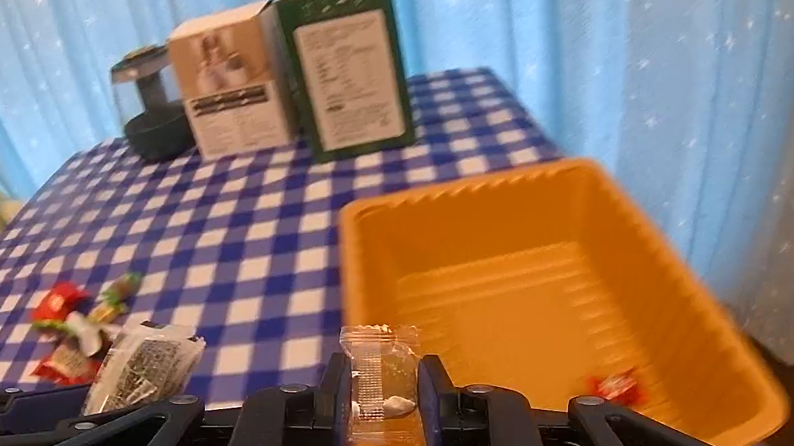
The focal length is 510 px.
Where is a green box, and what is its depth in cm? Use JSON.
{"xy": [338, 28], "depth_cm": 50.1}
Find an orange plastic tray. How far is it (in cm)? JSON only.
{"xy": [532, 277], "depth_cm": 38.8}
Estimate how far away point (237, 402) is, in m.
0.34
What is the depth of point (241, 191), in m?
0.58
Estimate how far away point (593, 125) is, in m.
0.85
